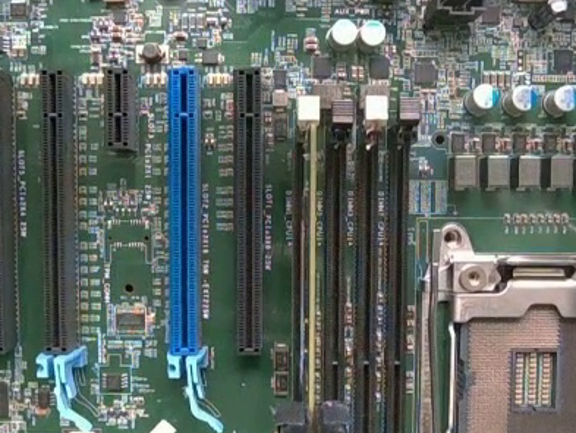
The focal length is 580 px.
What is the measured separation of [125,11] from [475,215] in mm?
133

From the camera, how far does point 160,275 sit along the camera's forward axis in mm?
190

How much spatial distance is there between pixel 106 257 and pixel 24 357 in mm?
44

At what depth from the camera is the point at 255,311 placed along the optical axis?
18.6 centimetres

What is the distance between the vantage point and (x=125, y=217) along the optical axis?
18.9cm

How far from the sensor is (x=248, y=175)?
0.19 m

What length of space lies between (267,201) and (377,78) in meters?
0.05

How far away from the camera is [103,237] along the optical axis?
0.619ft

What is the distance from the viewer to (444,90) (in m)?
0.19

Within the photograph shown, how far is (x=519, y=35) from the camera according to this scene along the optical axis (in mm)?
194

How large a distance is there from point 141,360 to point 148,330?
0.01m

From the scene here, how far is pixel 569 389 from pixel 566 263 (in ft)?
0.14

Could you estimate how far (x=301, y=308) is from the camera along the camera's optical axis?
189mm

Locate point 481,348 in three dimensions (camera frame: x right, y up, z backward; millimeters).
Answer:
(64, -44, -191)

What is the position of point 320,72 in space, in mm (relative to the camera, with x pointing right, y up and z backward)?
(10, 47, -191)

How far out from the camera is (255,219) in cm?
18.7

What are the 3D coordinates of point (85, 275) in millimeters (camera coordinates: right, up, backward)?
(-67, -20, -189)

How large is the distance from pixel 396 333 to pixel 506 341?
0.120ft
